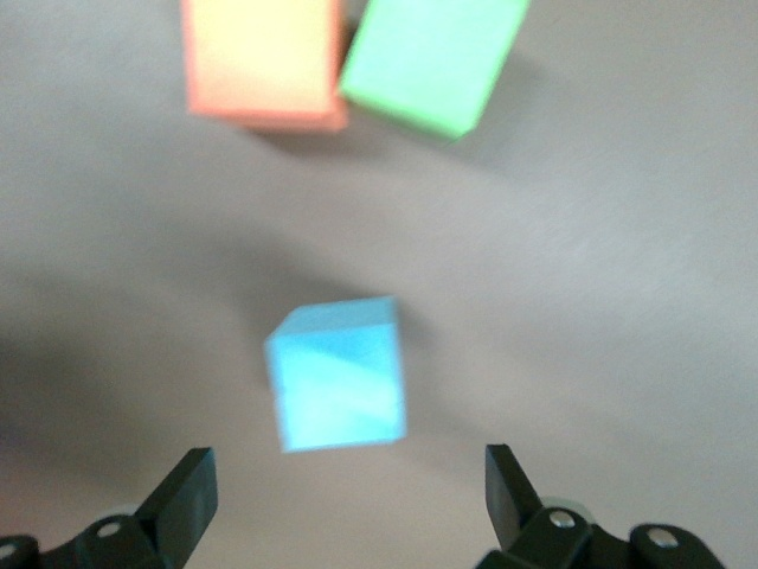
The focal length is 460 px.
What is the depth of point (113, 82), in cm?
25.5
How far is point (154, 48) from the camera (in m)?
0.250
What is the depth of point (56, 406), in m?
0.298
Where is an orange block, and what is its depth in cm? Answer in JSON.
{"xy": [262, 58], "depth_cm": 19.4}
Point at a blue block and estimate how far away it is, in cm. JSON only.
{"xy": [333, 355], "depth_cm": 20.2}
